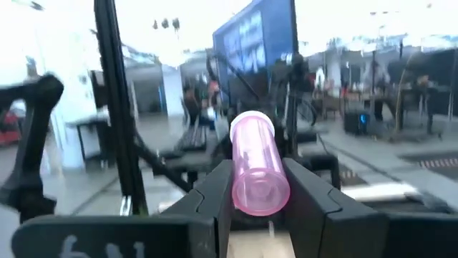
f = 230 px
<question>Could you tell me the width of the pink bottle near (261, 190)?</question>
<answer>2.1 centimeters</answer>
